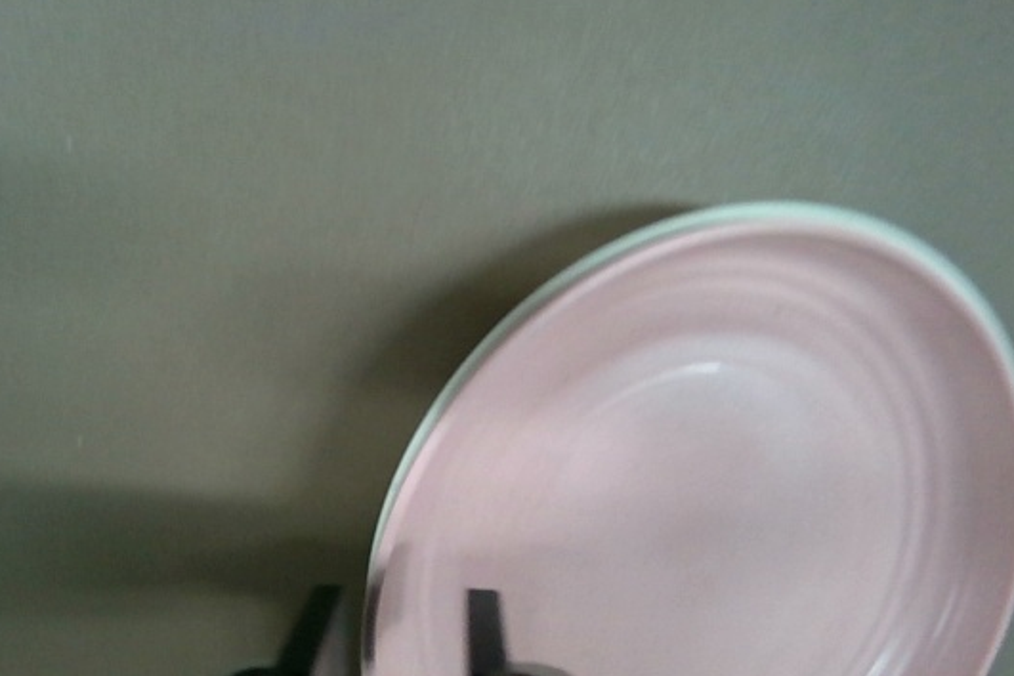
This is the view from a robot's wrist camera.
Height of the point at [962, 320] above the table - 2.7 centimeters
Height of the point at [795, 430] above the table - 1.9 centimeters
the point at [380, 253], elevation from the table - 0.0 centimeters
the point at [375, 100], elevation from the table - 0.0 centimeters
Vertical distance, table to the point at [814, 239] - 2.8 centimeters
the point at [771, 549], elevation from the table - 2.0 centimeters
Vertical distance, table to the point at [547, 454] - 1.8 centimeters
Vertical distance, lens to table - 17.6 centimeters
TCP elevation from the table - 3.4 centimeters
